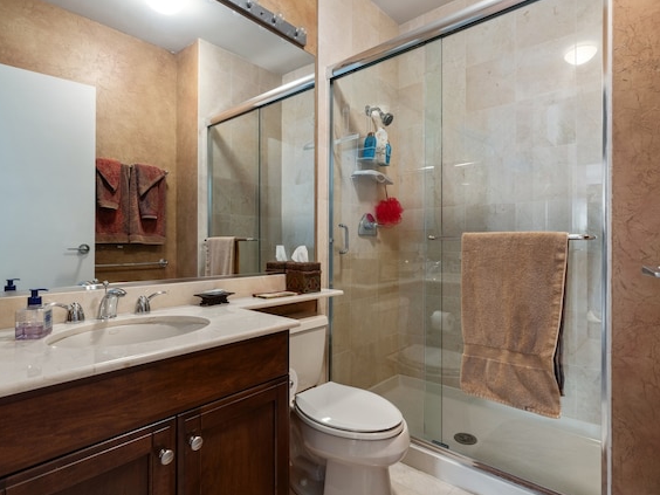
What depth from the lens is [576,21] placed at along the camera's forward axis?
196 centimetres

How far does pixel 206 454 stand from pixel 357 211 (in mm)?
1630

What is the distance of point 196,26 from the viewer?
1459 millimetres

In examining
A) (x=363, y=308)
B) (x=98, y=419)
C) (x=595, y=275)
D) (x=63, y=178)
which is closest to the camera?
(x=98, y=419)

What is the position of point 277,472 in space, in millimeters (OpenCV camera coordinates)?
(-158, 683, 1102)

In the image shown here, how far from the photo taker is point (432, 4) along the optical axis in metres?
2.44

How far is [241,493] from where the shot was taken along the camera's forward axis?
1005 mm

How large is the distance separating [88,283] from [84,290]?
28 mm

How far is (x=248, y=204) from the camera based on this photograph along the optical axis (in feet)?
5.65

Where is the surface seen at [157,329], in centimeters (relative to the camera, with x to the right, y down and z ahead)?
(-57, 27, 120)

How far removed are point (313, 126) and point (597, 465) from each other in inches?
82.6

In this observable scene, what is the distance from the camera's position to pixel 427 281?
2.34 m

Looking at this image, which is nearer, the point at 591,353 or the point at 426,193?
the point at 591,353

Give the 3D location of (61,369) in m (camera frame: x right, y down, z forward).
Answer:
(-0.52, 0.23, 0.70)

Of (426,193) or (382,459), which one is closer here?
(382,459)

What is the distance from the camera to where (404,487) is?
1624 mm

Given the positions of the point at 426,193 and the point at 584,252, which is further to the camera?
the point at 426,193

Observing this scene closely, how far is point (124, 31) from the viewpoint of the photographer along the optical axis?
1273 mm

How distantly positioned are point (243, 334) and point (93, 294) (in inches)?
23.4

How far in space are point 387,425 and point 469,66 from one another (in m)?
2.19

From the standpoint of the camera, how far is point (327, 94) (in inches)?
81.3

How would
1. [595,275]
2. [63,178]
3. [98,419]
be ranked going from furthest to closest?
[595,275]
[63,178]
[98,419]

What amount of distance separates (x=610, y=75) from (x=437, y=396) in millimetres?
1739
